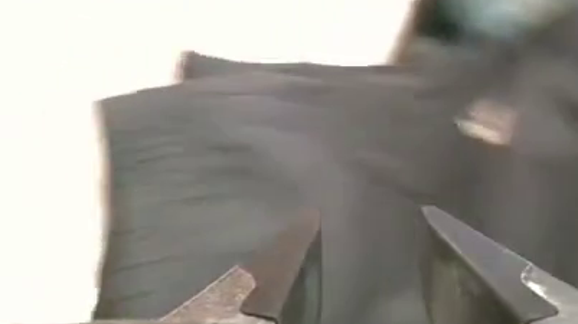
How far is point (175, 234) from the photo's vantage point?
0.828 feet

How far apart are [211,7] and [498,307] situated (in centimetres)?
32.9

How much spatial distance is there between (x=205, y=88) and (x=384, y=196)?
133mm

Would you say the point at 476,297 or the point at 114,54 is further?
the point at 114,54

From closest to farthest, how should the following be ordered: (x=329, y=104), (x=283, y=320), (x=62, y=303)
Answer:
(x=283, y=320), (x=62, y=303), (x=329, y=104)

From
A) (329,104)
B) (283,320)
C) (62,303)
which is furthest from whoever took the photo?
(329,104)

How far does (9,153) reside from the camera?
0.820ft

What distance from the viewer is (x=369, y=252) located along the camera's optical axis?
26.5 cm

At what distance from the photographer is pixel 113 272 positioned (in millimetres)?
236

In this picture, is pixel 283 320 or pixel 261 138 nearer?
pixel 283 320

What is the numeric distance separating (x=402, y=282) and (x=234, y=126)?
137 mm

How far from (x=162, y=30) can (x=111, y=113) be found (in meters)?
0.08

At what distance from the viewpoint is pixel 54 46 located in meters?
0.29

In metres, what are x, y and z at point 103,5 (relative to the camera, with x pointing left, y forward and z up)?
(0.123, 0.317, 0.105)

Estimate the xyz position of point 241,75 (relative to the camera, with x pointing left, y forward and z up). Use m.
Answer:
(0.032, 0.319, 0.059)

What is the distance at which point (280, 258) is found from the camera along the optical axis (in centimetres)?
7.8

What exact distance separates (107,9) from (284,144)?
0.15 m

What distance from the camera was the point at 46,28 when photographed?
293 mm

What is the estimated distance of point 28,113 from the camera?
26.2cm

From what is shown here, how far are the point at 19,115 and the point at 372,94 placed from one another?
21.8 cm

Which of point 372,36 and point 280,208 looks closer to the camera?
point 280,208

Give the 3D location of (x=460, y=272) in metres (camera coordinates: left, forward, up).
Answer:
(-0.028, 0.076, -0.018)

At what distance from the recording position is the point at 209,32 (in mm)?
338
